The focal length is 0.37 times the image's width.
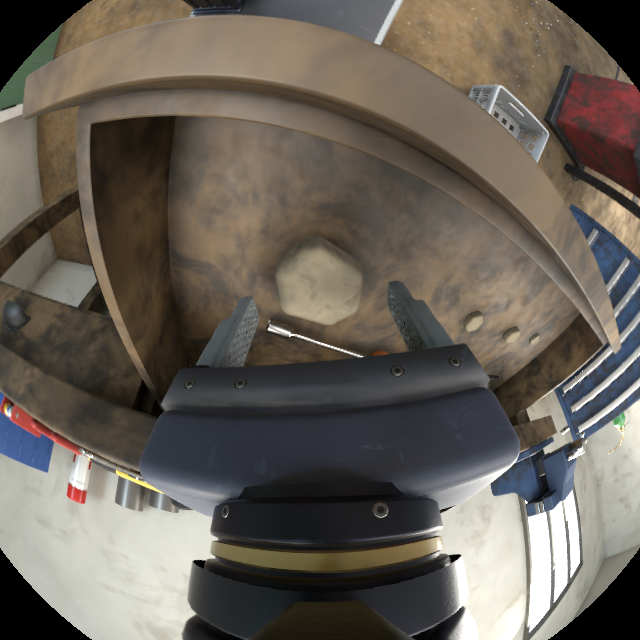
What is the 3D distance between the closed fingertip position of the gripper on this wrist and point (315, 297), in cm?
0.8

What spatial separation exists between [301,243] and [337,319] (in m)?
0.07

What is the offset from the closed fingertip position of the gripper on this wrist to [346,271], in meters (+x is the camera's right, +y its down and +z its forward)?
(0.017, -0.019, -0.007)

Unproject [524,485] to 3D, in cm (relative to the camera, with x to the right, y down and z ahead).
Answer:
(36.6, 29.6, 23.3)

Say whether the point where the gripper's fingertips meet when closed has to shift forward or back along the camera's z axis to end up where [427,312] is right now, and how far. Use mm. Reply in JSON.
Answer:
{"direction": "back", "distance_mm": 46}

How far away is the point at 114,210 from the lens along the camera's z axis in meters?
0.08

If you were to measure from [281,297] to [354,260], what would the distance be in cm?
6.0

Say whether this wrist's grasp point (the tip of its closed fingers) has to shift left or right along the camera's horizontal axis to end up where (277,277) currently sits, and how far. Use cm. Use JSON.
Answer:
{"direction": "left", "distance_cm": 3.0}

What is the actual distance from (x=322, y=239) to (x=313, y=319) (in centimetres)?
6.4

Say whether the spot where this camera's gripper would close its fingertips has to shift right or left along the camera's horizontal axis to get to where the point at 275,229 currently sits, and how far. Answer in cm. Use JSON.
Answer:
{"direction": "left", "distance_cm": 3.3}

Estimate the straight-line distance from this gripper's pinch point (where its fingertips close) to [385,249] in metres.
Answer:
0.07

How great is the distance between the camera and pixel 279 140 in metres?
0.12

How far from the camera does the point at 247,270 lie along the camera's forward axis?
187mm

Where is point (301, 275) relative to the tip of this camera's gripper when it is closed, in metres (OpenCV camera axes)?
(-0.013, -0.016, -0.008)

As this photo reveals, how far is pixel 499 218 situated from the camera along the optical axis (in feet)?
0.25

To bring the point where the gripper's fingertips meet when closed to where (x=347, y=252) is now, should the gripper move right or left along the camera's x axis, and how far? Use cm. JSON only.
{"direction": "right", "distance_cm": 2.0}

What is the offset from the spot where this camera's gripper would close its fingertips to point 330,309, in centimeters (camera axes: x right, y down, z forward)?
(0.7, 0.6, 1.5)

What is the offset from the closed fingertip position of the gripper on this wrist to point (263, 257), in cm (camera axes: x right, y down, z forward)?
(-4.6, -3.6, 1.6)

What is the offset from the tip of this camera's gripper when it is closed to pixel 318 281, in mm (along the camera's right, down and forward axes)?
(-2, -13, -4)

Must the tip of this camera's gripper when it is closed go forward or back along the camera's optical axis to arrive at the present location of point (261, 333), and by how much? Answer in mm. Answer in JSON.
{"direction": "forward", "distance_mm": 82}
